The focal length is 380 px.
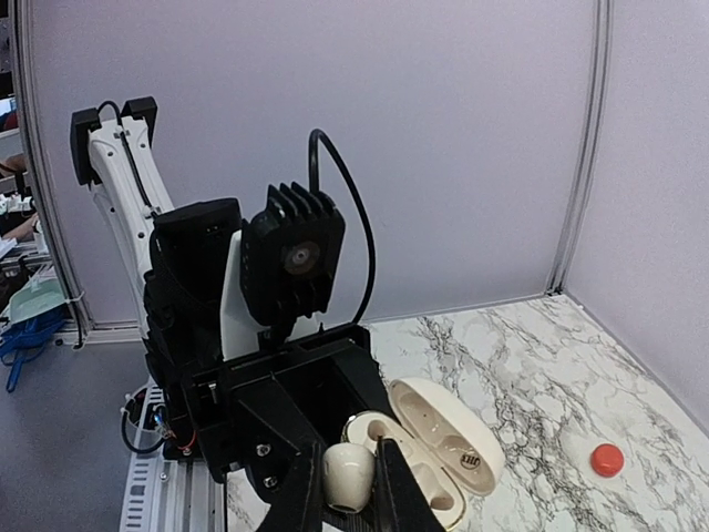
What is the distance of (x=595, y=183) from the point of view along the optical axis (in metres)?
0.682

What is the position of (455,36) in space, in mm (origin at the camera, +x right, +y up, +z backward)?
(185, 381, -545)

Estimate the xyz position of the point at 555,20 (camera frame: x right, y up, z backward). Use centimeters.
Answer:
(40.7, 47.0, -55.8)

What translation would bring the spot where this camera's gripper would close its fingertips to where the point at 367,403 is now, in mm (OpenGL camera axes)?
(8, -6, -57)

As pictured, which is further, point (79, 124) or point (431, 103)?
point (431, 103)

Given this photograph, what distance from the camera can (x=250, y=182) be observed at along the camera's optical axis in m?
0.588

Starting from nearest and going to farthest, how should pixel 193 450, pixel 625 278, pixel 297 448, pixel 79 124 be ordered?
pixel 297 448, pixel 79 124, pixel 193 450, pixel 625 278

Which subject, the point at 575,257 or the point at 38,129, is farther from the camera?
the point at 575,257

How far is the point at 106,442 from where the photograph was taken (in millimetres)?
413

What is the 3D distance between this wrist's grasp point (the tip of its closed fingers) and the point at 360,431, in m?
0.029

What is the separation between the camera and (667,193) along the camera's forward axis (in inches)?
19.70

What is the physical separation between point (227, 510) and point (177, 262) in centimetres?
31.2

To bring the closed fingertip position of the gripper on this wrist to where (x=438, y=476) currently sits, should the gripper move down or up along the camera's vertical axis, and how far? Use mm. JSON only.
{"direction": "down", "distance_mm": 19}

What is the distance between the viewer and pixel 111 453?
399mm

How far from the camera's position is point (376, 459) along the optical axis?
88mm

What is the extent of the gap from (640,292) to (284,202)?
0.738 meters

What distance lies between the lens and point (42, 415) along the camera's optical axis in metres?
0.428

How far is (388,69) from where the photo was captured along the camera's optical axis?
553 mm

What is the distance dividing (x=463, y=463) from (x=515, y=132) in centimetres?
68.4

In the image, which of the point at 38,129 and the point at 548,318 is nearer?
the point at 38,129

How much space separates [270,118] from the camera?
550mm

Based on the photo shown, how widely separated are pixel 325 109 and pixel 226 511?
0.568m

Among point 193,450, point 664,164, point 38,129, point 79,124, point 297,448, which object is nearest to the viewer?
point 297,448

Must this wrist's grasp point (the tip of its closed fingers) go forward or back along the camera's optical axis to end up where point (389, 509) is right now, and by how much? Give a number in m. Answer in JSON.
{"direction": "back", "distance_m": 0.029}

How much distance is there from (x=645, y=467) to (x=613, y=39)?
775 mm

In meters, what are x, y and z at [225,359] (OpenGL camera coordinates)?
(-0.057, -0.046, -0.173)

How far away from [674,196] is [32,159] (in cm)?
108.1
